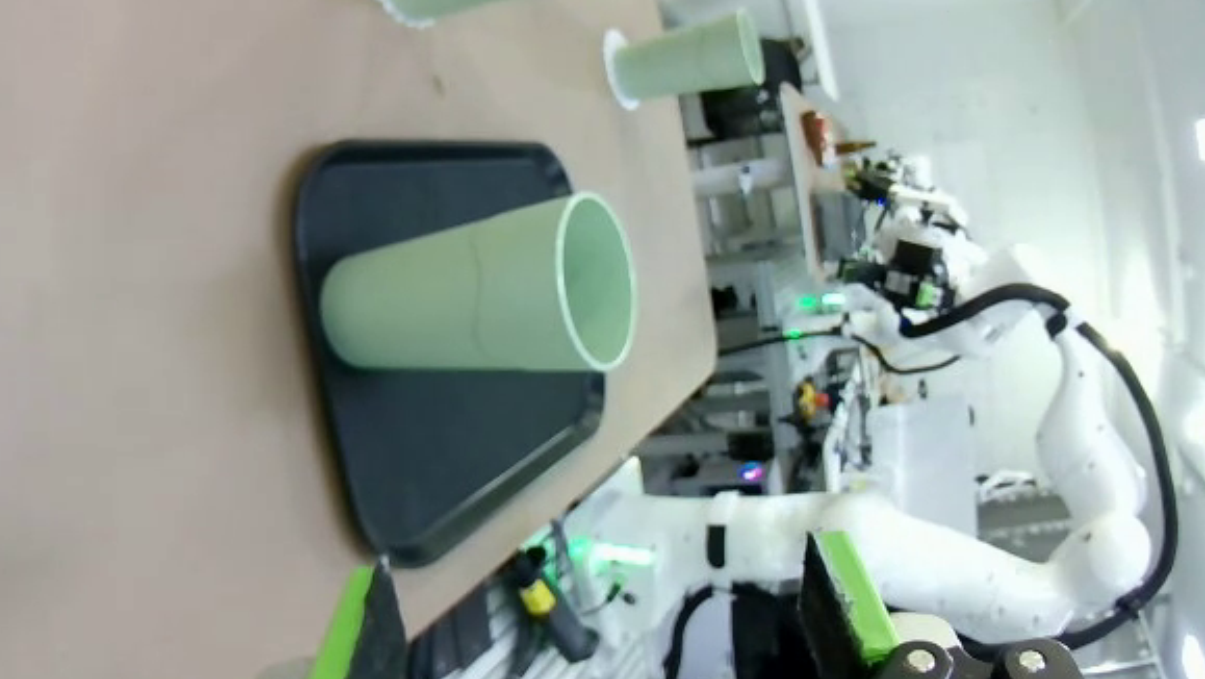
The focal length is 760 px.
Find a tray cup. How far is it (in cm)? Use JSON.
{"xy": [479, 315], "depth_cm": 35.1}
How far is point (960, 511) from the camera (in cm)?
194.9
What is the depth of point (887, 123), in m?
4.215
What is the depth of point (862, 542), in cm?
76.0
